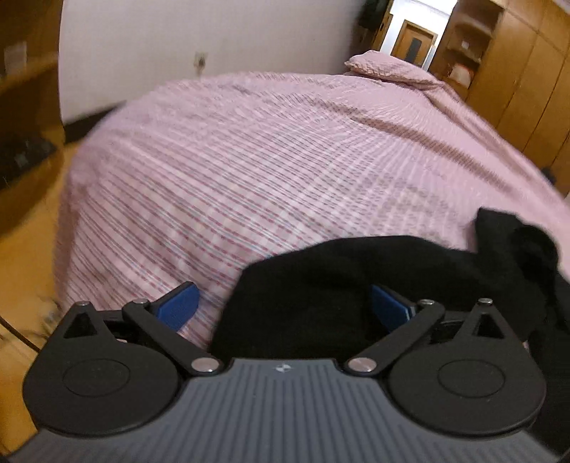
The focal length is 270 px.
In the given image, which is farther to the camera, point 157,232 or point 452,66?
point 452,66

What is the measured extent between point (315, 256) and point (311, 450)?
0.396ft

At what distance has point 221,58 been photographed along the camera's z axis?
1496 mm

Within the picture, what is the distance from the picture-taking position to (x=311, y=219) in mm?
179

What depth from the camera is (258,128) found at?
24.3cm

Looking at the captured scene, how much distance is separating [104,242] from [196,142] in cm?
11.2

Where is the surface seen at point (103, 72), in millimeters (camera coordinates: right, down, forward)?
(-946, -806, 972)

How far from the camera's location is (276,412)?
1.81 inches

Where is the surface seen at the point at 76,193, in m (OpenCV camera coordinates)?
(-0.199, -0.033, 0.196)

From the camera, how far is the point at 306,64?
90.16 inches

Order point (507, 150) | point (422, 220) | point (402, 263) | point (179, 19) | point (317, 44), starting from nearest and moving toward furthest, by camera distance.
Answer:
point (402, 263), point (422, 220), point (507, 150), point (179, 19), point (317, 44)

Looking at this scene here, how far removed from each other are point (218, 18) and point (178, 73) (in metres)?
0.45

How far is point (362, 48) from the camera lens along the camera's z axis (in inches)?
115.63

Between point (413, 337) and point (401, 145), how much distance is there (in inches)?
12.73

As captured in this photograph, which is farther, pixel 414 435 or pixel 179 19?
pixel 179 19

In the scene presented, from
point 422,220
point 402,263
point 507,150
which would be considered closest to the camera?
point 402,263

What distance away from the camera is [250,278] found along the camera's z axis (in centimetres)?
14.8

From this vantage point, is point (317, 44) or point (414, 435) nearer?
point (414, 435)

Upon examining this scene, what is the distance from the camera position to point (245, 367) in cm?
6.0

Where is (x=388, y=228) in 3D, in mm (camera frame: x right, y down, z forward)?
(78, 0, 194)

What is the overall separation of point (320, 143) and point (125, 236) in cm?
19.0

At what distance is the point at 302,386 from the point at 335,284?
0.320ft

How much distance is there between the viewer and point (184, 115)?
24.7cm
